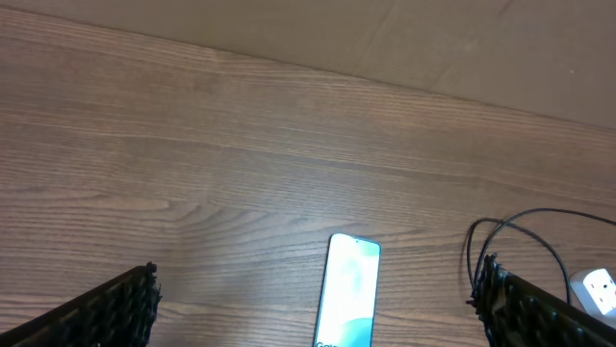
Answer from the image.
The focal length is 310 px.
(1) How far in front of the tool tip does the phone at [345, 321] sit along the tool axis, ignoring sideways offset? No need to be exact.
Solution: 21 cm.
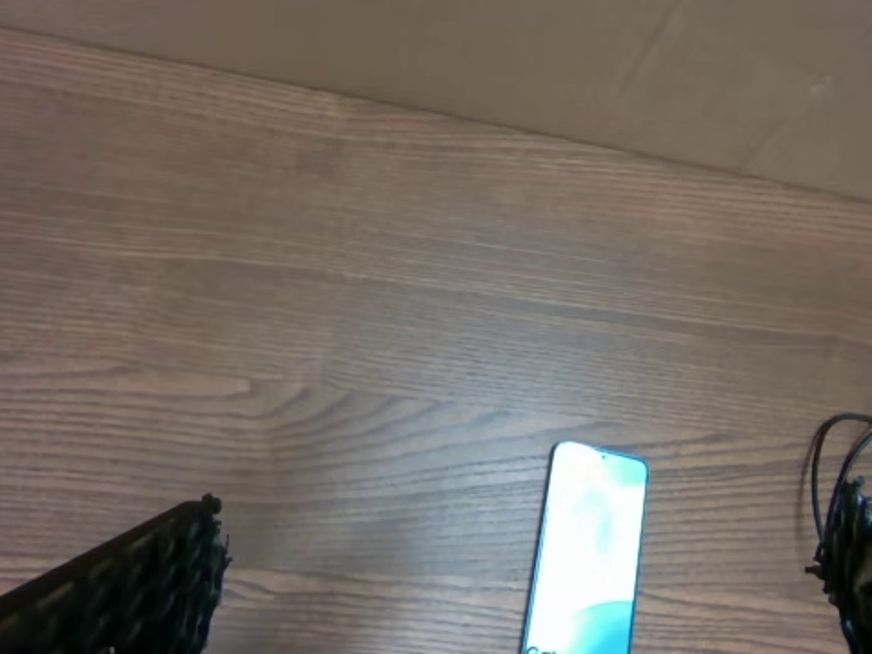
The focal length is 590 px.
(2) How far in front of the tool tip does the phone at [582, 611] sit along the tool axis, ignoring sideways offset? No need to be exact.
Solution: 21 cm.
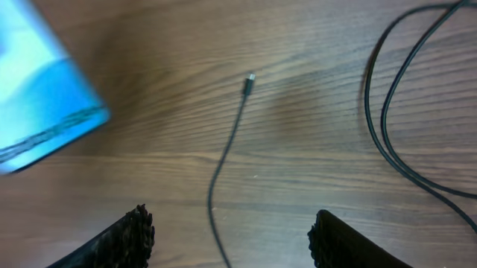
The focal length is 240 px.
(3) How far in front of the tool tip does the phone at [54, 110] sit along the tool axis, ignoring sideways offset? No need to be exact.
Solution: 9 cm.
